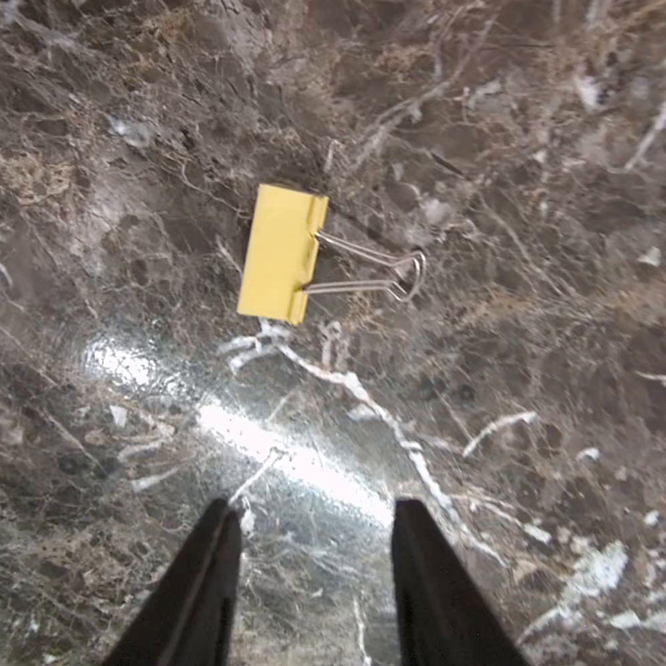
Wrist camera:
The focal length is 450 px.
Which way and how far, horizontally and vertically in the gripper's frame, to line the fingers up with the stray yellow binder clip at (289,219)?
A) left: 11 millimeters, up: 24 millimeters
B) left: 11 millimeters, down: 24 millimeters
A
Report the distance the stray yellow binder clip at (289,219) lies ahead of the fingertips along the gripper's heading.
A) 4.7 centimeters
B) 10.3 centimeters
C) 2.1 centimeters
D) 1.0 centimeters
B
